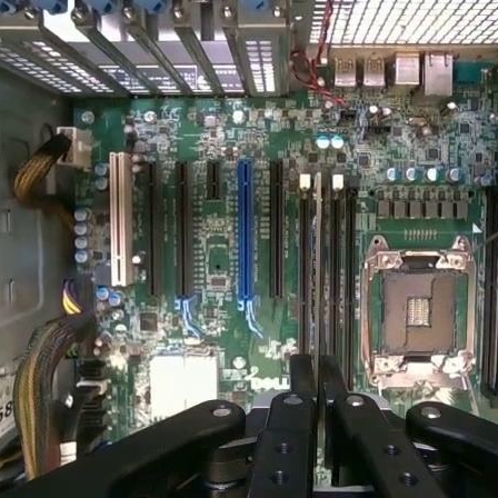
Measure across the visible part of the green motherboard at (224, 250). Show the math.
Real size ≈ 26.9 cm
Edge pixels: (77, 251), (484, 250)
Size in the image = √((484 - 77)² + (251 - 250)²) = 407 px
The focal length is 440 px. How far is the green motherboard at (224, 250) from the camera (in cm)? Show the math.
Distance from the camera = focal length × real size / size in the image = 440 × 26.9 / 407 = 29.1 cm
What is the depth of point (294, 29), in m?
0.220
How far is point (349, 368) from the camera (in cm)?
29.3
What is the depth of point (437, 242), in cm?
29.1
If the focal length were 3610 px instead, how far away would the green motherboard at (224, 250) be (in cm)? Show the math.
Distance from the camera = focal length × real size / size in the image = 3610 × 26.9 / 407 = 238.6 cm
